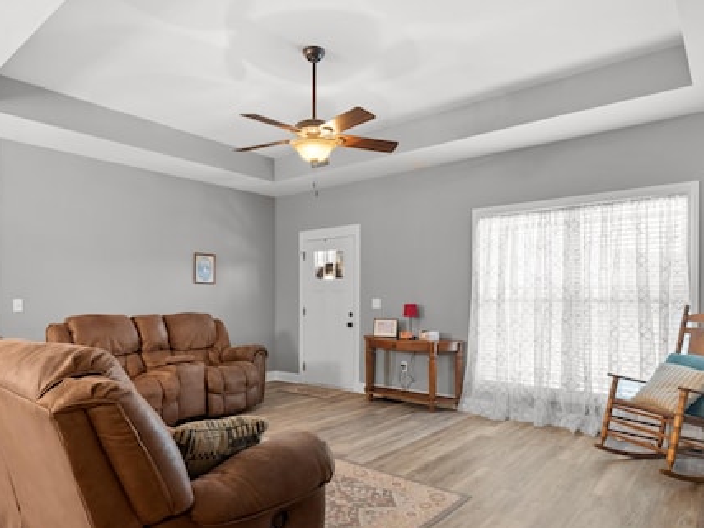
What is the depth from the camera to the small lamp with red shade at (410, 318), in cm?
541.6
